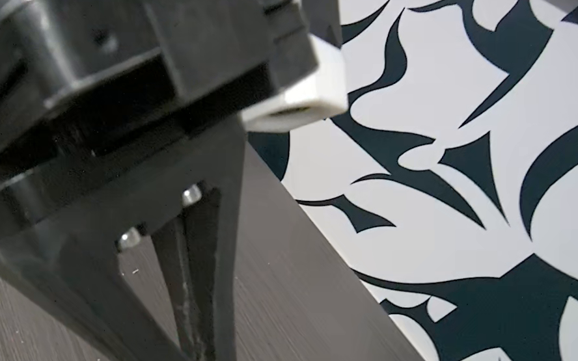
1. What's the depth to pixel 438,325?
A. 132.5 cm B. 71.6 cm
B.
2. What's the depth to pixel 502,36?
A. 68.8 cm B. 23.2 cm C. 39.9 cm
A.
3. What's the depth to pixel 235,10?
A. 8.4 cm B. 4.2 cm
A.
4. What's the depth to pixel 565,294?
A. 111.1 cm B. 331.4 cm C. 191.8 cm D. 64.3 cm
D.
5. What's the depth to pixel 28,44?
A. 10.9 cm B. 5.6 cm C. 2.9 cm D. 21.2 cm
B.
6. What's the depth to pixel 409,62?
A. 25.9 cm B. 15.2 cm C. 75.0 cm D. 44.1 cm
C.
